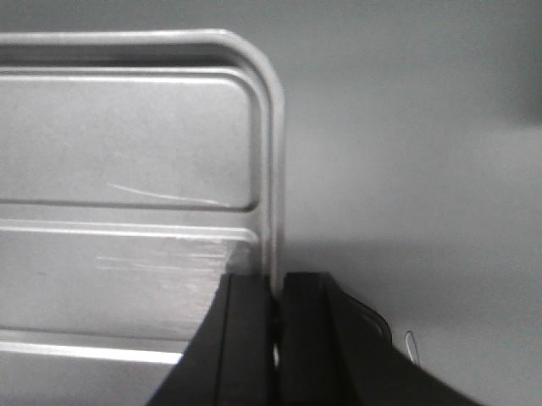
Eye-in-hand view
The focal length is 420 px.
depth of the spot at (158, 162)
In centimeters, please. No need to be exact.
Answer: 12 cm.
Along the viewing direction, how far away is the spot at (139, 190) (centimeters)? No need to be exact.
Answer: 12 cm.
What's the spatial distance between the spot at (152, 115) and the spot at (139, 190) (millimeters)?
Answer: 22 mm.
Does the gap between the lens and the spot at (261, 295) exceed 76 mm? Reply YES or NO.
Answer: YES.
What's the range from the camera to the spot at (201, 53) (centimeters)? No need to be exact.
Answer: 11 cm.
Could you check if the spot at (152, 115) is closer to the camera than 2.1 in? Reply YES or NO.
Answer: NO.
